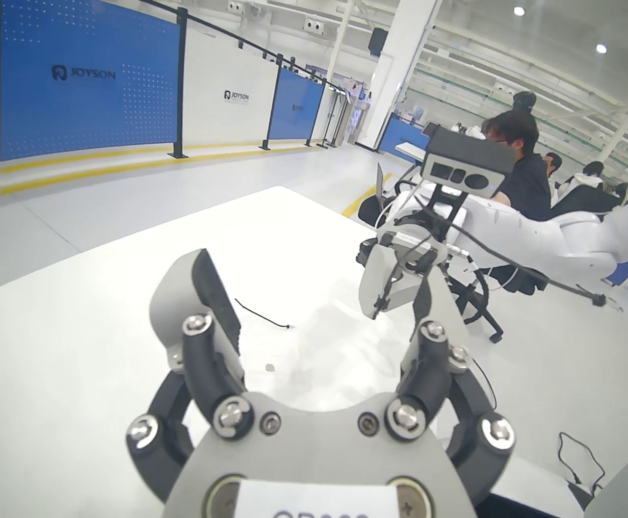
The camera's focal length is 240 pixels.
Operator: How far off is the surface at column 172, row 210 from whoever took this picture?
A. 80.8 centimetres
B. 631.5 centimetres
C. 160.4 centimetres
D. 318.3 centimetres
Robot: C
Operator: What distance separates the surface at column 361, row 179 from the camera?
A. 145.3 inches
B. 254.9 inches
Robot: A
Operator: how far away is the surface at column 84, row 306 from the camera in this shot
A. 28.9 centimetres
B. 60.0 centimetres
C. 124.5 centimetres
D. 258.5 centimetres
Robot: A
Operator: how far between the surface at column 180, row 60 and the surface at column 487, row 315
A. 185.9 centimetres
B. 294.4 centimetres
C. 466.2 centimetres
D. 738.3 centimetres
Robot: B
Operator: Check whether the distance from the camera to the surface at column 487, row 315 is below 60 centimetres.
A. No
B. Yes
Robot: A
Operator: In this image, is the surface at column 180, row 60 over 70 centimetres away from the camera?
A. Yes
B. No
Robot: A
